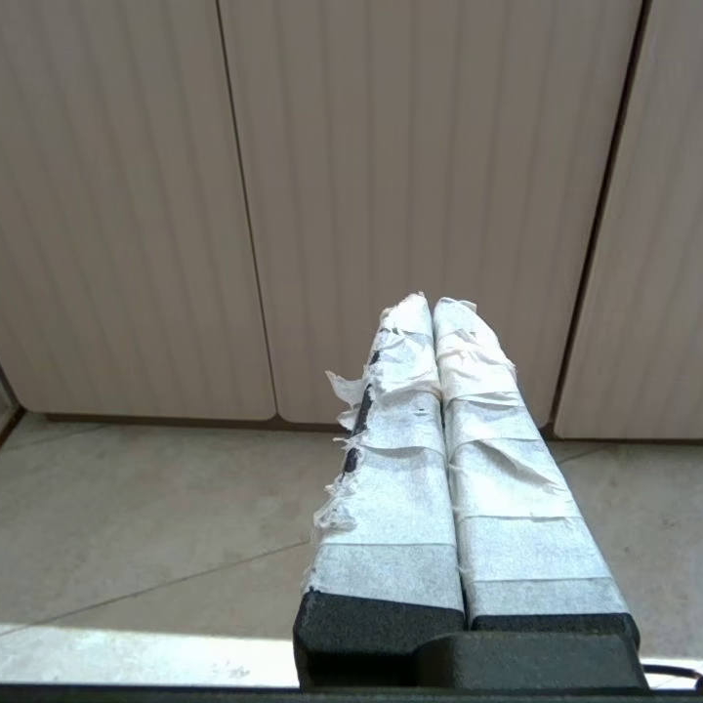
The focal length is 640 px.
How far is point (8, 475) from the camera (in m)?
1.001
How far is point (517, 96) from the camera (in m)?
0.680
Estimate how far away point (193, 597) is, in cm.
83.8
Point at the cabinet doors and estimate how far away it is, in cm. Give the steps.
Pixel: (427, 195)
Edges: (250, 211), (595, 211)
Size in pixels = 595 − 250 = 345 px
Real size ≈ 41.7 cm
Depth = focal length × real size / size in pixels = 640 × 41.7 / 345 = 77.4 cm
